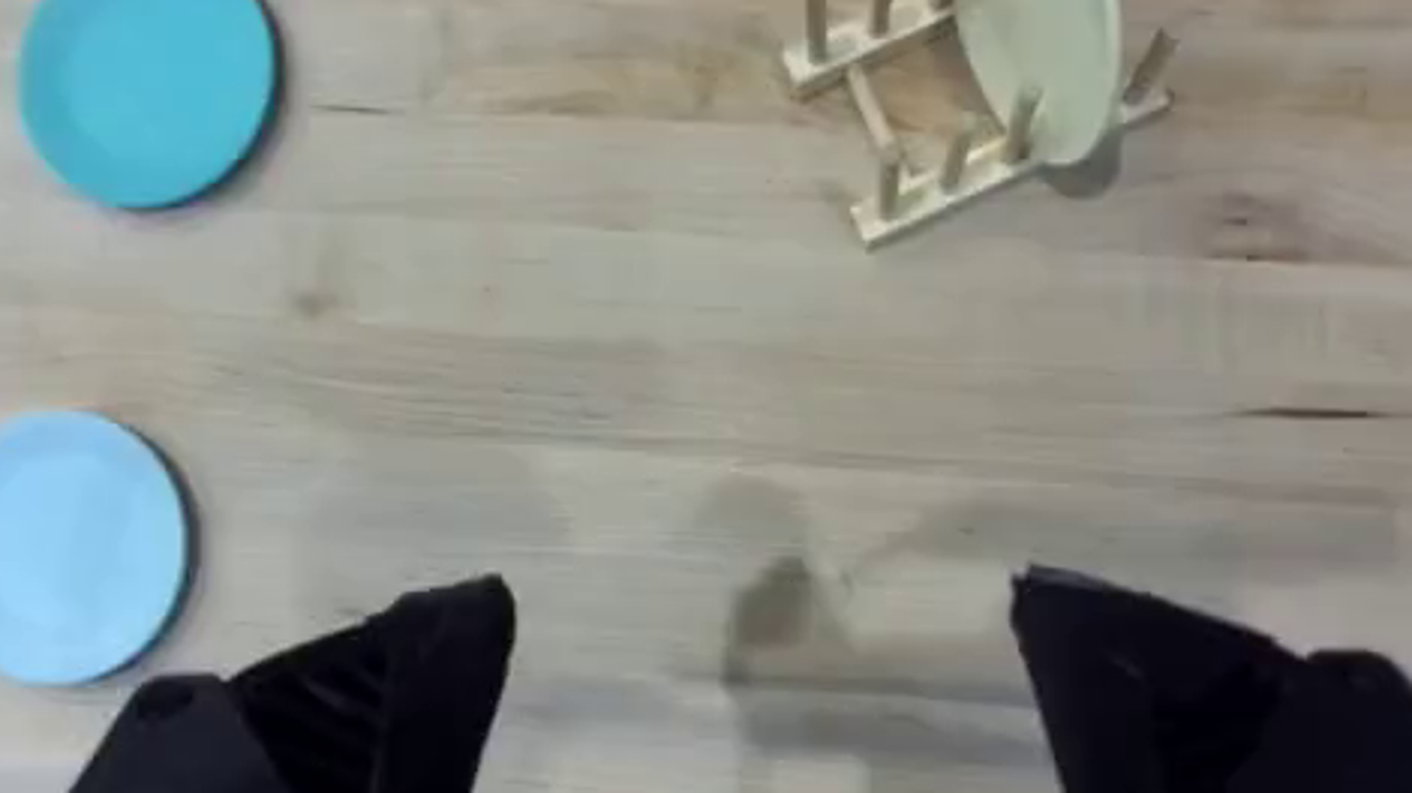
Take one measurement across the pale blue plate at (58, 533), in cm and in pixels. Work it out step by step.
Real span ≈ 11.4 cm
Opposite edges: (58, 413), (58, 683)
Span in pixels = 683 - 413 = 270 px
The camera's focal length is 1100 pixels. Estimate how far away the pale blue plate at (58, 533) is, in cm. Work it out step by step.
Distance from the camera = focal length * real span / span in pixels = 1100 * 11.4 / 270 = 46.4 cm
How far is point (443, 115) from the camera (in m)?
0.459
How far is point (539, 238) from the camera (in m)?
0.453
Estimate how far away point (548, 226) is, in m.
0.452
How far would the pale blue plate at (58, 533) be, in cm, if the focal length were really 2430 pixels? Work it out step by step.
Distance from the camera = focal length * real span / span in pixels = 2430 * 11.4 / 270 = 102.6 cm
